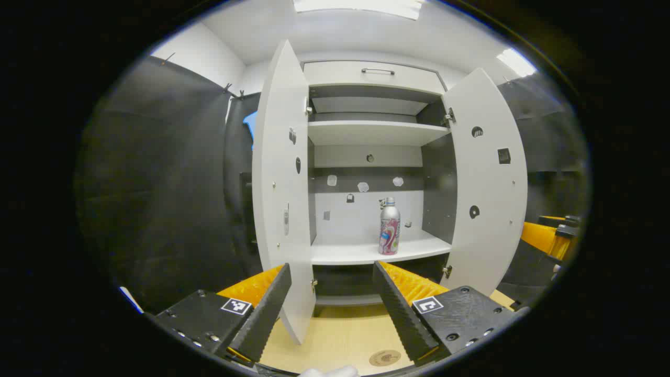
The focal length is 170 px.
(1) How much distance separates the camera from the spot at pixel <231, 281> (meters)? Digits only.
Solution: 0.74
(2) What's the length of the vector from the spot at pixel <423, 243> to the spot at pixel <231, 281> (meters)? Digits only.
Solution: 1.06
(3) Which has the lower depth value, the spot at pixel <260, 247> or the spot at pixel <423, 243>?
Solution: spot at pixel <260, 247>
